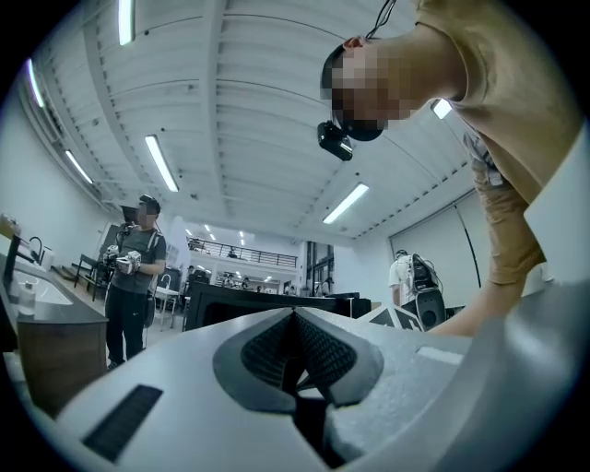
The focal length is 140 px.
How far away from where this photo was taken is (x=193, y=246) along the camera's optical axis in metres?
5.060

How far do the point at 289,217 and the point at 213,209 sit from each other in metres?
2.129

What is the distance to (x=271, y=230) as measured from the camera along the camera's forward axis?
4.136 m

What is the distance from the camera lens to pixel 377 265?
3649mm

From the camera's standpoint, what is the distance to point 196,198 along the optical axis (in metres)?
2.506

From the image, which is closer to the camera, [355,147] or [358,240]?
[355,147]

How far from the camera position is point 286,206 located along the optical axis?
326.9 cm

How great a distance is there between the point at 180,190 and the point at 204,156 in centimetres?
149.8

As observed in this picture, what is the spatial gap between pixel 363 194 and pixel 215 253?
18.198 feet

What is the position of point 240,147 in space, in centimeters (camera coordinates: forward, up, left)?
(190.0, 142.0, 87.6)

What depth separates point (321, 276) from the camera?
5.434 m

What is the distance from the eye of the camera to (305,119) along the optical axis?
149.7 cm

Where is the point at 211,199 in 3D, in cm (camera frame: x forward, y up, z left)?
(311.9, 92.4, 209.9)

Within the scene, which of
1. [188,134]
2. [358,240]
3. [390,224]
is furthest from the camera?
[358,240]

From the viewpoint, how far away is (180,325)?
2.422 meters

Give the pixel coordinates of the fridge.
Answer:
[239, 308]

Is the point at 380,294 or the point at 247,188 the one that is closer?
the point at 247,188

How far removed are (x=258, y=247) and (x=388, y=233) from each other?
15.003 ft
